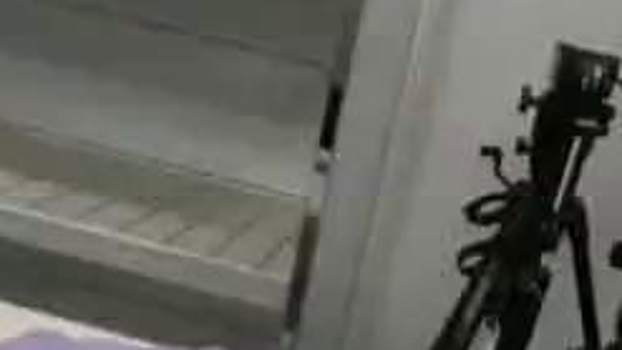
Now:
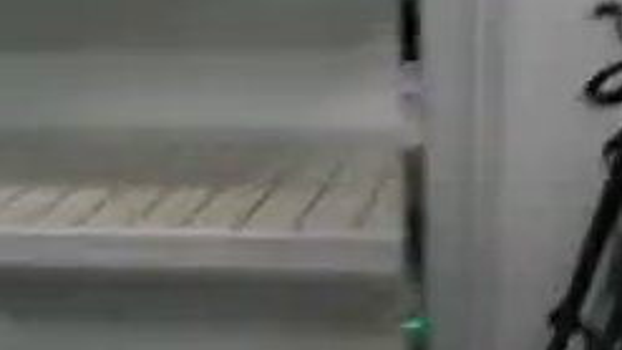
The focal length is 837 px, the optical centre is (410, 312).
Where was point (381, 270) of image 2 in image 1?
[270, 306]
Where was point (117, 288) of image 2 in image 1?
[34, 274]
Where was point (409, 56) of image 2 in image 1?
[325, 142]
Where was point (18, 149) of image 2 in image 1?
out of view
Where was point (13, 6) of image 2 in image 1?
[12, 15]
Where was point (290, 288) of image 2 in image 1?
[189, 310]
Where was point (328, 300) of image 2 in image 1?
[219, 328]
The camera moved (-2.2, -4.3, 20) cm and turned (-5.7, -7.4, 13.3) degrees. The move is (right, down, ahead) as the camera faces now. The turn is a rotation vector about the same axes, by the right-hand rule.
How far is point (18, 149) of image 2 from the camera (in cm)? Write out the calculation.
Same point in image 1: out of view, so can't triangulate
Depth ~ 109.7 cm
